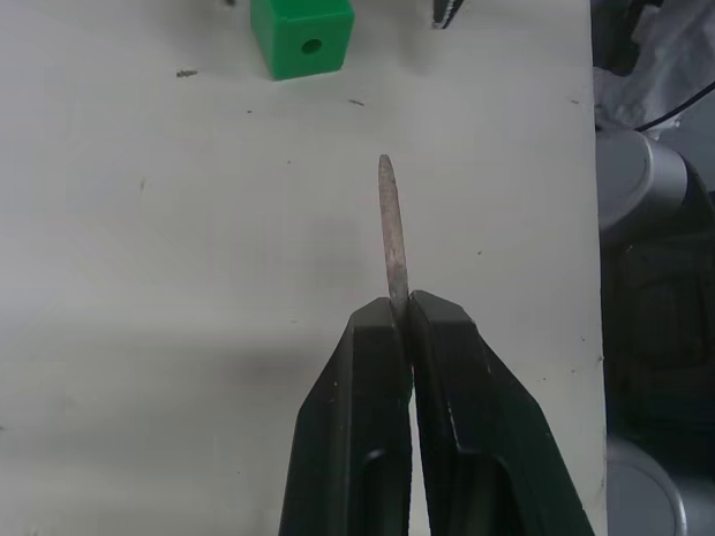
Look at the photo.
Tell me how far into the scene the spot at pixel (151, 431) sits, measured from the camera. Answer: roughly 0.121 m
the spot at pixel (653, 370) or the spot at pixel (211, 15) nearer to camera Answer: the spot at pixel (211, 15)
Estimate depth: the spot at pixel (692, 227). Answer: roughly 0.330 m
I'd like the distance from the camera to the spot at pixel (383, 347). Answer: roughly 0.073 m
What's the range from the camera to the spot at pixel (137, 204)? Answer: roughly 0.141 m
